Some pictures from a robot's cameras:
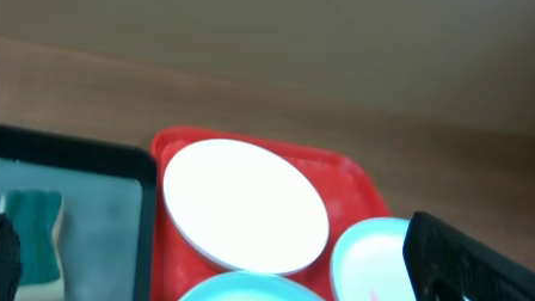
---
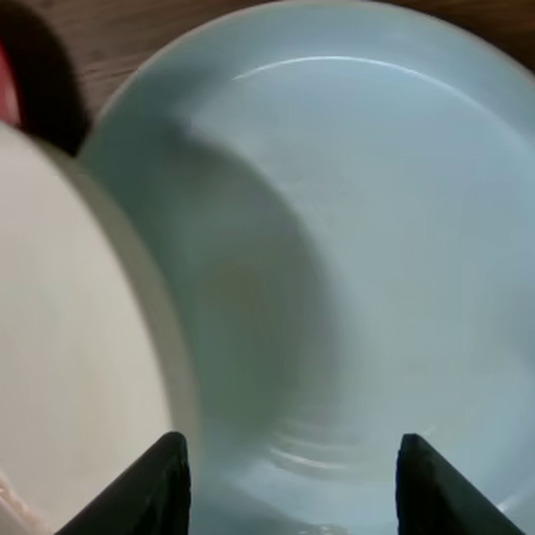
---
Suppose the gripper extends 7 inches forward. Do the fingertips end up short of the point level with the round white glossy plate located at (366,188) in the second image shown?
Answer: no
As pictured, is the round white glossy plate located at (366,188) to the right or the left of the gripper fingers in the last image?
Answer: right
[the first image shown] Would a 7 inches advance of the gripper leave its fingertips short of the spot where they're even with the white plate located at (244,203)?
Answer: yes
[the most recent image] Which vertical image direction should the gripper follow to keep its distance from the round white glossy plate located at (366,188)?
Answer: down
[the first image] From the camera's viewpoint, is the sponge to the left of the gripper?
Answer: yes
